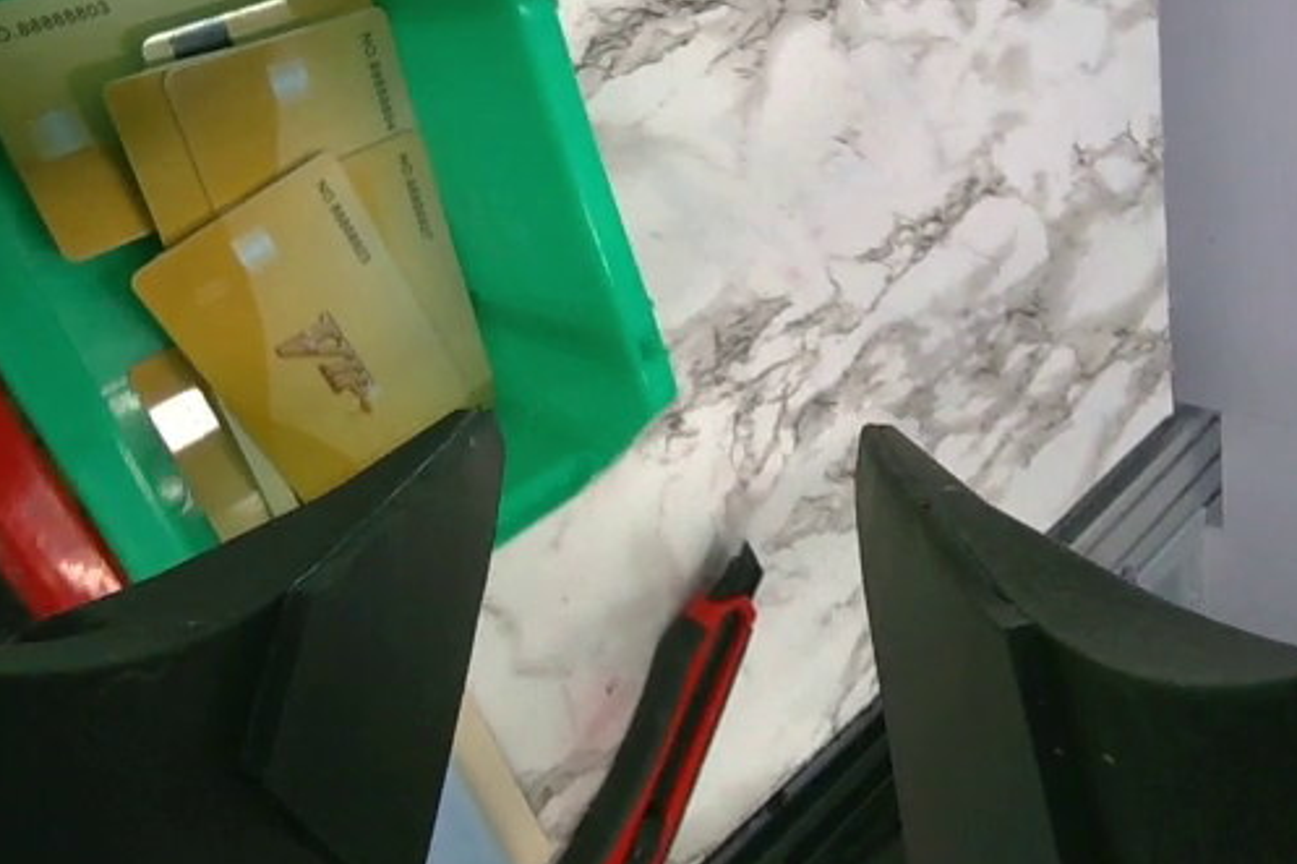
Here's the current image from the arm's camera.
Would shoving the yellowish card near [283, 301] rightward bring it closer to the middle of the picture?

Yes.

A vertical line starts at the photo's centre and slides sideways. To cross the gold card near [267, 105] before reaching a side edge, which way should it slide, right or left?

Left.

